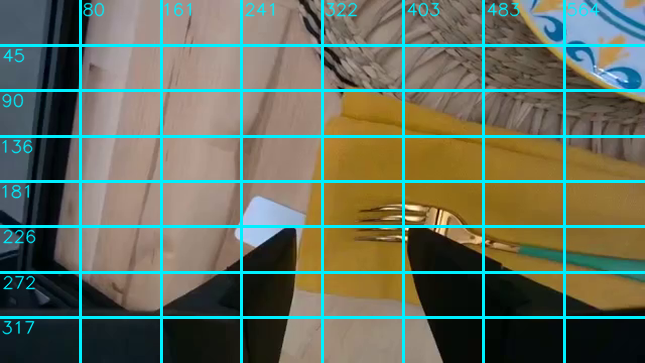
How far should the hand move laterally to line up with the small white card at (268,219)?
left: 5.4 cm
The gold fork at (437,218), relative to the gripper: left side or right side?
right
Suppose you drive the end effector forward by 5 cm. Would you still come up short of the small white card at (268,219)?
yes
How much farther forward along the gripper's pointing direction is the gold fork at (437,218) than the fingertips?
8.0 cm
